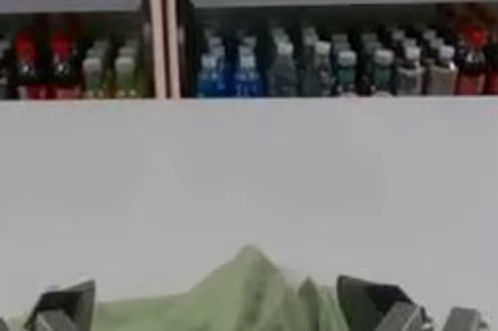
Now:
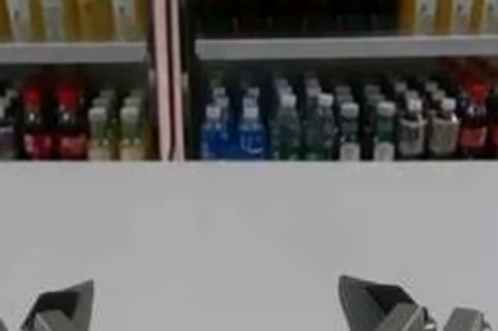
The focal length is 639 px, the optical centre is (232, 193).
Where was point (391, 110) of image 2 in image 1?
[389, 58]
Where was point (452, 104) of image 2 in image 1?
[450, 51]
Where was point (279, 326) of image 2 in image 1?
[281, 246]
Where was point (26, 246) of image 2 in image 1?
[26, 175]
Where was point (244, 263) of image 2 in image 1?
[245, 190]
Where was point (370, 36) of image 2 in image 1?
out of view
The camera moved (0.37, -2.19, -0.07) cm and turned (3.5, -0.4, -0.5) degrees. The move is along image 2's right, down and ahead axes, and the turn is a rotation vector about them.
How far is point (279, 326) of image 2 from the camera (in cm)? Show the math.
In image 1: (281, 246)
Lens distortion: small
With the camera's turn undone = (281, 246) rotated by (-3.5, 0.4, 0.5) degrees = (285, 286)
Disparity in y = 286 - 326 = -40 px
Pixels from centre = 286 - 193 = 93 px
Depth = (focal length * move down - pixels from centre * move ahead) / disparity = (639 * (-2.19) - 93 * (-0.07)) / (-40) = (-1399.41 - (-6.51)) / (-40) = -1392.9 / (-40) = 34.8 cm
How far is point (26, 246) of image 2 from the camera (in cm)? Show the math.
In image 1: (26, 175)
Lens distortion: small
With the camera's turn undone = (26, 175) rotated by (-3.5, 0.4, 0.5) degrees = (31, 212)
Disparity in y = 212 - 246 = -34 px
Pixels from centre = 212 - 193 = 19 px
Depth = (focal length * move down - pixels from centre * move ahead) / disparity = (639 * (-2.19) - 19 * (-0.07)) / (-34) = (-1399.41 - (-1.33)) / (-34) = -1398.08 / (-34) = 41.1 cm
